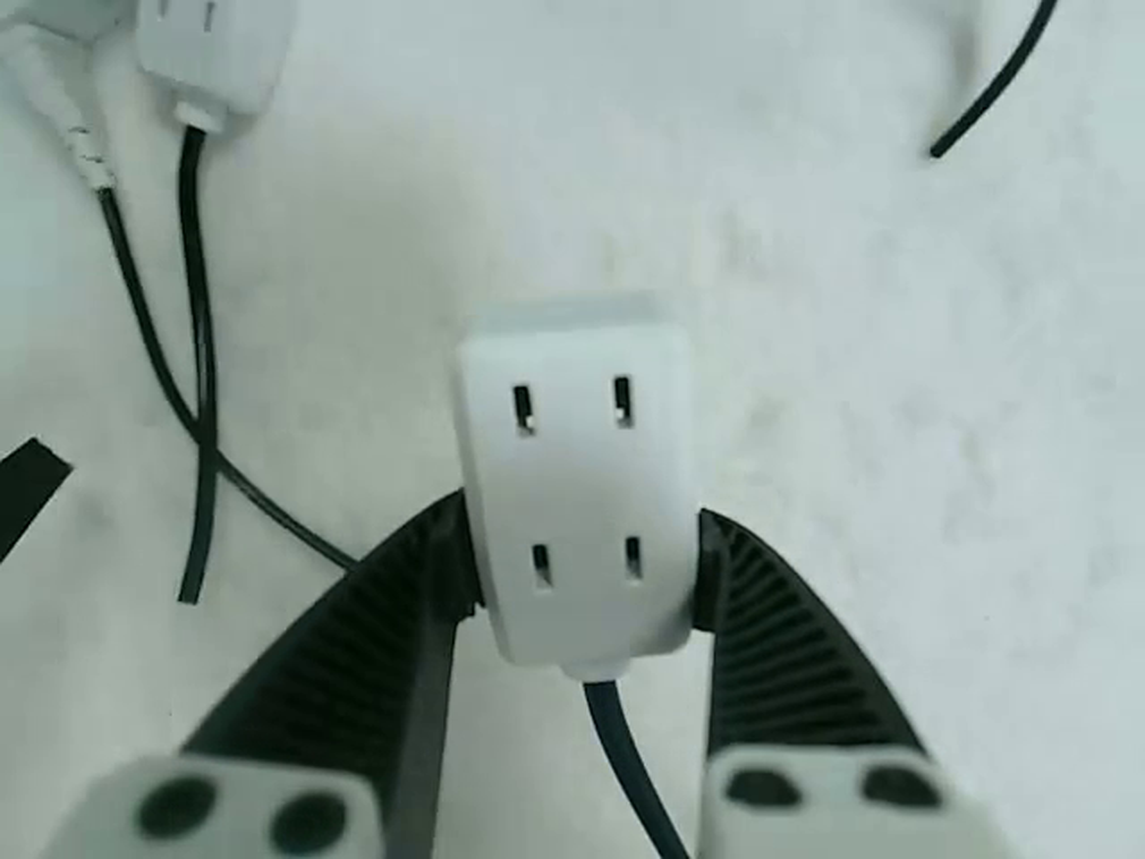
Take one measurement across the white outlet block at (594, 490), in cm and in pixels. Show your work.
Physical size ≈ 3.3 cm
Opposite edges: (466, 500), (695, 483)
Size in the image = √((695 − 466)² + (500 − 483)²) = 230 px
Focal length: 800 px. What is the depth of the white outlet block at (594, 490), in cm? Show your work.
Distance from the camera = focal length × physical size ÷ size in the image = 800 × 3.3 ÷ 230 = 11.5 cm
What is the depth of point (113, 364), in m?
0.237
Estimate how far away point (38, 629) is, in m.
0.259
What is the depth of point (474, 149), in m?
0.209
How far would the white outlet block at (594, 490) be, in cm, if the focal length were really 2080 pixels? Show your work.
Distance from the camera = focal length × physical size ÷ size in the image = 2080 × 3.3 ÷ 230 = 29.8 cm
